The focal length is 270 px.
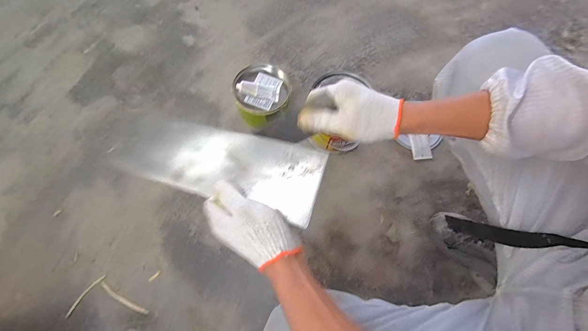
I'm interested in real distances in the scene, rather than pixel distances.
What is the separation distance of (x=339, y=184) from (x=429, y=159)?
260mm

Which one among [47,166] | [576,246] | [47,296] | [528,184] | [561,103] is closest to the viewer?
[561,103]

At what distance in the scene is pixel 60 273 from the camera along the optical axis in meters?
0.644

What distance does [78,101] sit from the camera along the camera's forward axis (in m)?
0.799

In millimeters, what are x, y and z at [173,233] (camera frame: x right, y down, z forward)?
(-306, 172, 686)

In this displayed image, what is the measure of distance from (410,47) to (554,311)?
76.1cm

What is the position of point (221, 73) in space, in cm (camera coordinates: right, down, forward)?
(-22.1, -27.8, 82.0)

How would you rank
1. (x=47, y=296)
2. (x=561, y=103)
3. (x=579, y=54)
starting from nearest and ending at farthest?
(x=561, y=103), (x=47, y=296), (x=579, y=54)

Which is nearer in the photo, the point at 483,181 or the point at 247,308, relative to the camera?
the point at 483,181

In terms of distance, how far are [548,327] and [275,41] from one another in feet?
2.879

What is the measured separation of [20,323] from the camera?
0.605 metres

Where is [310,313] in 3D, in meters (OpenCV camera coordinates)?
(0.017, 0.155, 0.283)

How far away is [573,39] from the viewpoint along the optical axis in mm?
885

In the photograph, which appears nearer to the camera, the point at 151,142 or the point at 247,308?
the point at 151,142

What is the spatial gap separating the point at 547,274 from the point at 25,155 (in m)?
1.139

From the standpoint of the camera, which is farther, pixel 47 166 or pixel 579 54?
pixel 579 54

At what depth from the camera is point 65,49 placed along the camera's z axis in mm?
847

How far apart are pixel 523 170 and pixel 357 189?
1.180ft

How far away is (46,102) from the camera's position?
79.4cm

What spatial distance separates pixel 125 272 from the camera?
0.652 metres

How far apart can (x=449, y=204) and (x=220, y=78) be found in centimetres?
73.7

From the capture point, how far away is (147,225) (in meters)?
0.691

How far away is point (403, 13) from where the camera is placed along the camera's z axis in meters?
0.896
